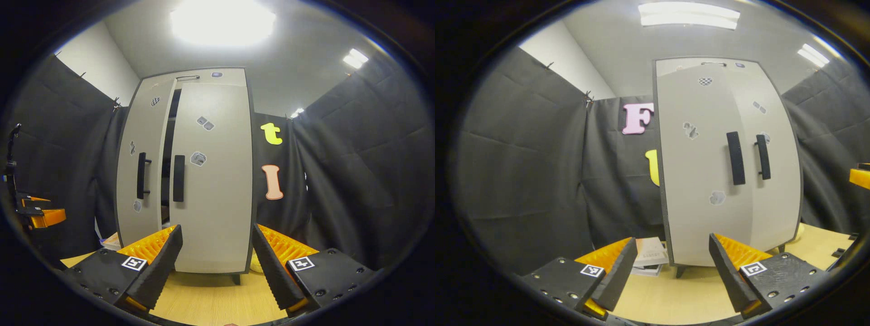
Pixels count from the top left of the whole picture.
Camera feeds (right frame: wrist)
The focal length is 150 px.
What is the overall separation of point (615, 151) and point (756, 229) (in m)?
1.063

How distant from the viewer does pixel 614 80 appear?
2.619 meters

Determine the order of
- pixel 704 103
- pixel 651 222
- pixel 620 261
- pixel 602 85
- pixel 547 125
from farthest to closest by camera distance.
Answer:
1. pixel 602 85
2. pixel 651 222
3. pixel 547 125
4. pixel 704 103
5. pixel 620 261

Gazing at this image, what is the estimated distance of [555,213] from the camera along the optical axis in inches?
27.20

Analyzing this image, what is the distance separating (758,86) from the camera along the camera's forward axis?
1.346ft

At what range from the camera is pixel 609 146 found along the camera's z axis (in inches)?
44.52

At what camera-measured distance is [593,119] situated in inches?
46.67

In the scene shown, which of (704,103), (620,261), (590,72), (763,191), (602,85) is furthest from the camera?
(602,85)

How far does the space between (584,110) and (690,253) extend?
1.467 m

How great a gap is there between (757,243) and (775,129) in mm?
471

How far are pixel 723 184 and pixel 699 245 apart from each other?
23.6 cm

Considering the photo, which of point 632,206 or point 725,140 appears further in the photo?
point 632,206

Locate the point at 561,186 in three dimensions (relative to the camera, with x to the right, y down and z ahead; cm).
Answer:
(-60.4, 17.1, 80.4)

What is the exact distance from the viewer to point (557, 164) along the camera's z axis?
0.815 meters

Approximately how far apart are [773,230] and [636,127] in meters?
1.198

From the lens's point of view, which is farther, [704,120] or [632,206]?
[632,206]

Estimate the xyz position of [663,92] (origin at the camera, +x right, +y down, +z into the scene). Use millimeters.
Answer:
(38, -316, 505)

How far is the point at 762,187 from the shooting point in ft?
1.163

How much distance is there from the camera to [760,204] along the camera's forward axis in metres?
0.346

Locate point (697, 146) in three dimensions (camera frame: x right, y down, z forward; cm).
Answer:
(13.9, -5.8, 42.7)

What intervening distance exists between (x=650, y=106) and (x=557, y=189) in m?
1.078

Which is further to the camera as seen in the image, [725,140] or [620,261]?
[725,140]

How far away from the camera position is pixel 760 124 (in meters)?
0.386
